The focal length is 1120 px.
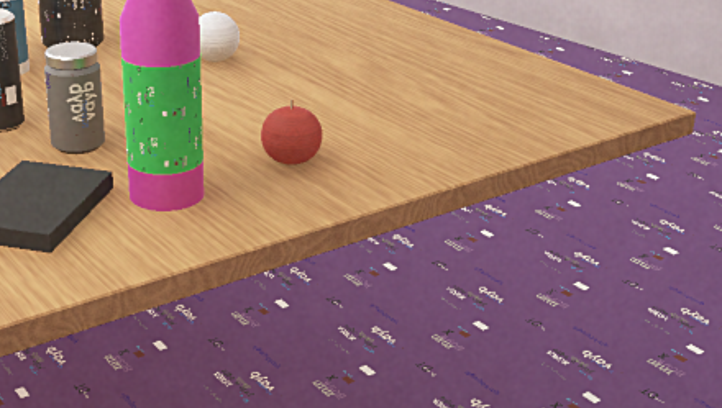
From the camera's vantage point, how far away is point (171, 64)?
1030 millimetres

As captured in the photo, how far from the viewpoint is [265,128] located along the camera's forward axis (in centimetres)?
118.2

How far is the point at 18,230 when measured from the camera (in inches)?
39.52

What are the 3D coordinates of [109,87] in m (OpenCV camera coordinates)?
(-0.320, -0.148, 1.400)

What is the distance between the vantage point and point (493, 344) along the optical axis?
2.434 m

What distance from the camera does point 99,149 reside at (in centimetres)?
122.3

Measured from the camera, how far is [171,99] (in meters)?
1.044

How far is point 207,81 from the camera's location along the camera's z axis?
1.432 m

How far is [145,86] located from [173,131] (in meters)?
0.053

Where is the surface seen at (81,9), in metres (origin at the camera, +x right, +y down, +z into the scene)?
(-0.380, -0.266, 1.494)

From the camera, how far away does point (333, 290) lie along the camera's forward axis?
2.606 metres

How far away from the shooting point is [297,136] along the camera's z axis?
116.9 cm

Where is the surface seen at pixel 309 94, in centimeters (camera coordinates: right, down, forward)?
(-6.5, -13.8, 140.0)
